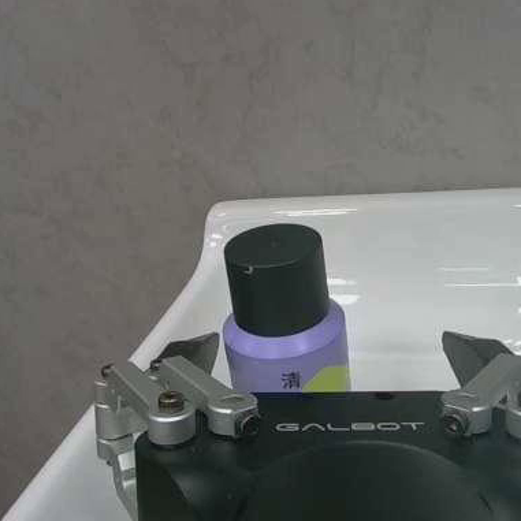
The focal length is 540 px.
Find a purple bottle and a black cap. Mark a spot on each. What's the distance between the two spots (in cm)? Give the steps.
Purple bottle: at (285, 341), depth ≈ 17.7 cm
Black cap: at (276, 270), depth ≈ 17.2 cm
Gap across the image ≈ 2.4 cm
Depth gap = 17.7 - 17.2 = 0.5 cm
Total distance = sqrt(gap across the image^2 + depth gap^2) = sqrt(2.4^2 + 0.5^2) = 2.5 cm
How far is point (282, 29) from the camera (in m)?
0.34
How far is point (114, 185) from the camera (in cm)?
41.5
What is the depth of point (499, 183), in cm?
35.1
